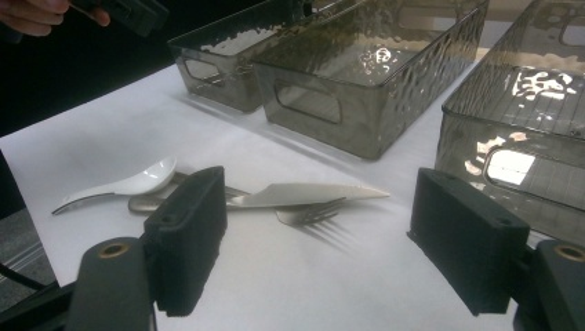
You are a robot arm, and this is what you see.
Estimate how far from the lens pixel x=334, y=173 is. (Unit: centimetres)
27.7

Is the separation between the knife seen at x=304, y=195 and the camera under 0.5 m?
yes

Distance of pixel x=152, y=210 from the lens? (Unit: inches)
10.8

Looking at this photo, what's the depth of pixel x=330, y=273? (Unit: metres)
0.202

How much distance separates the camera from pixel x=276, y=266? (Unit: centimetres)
21.3

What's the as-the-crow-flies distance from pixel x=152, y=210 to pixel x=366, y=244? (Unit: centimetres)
19.1

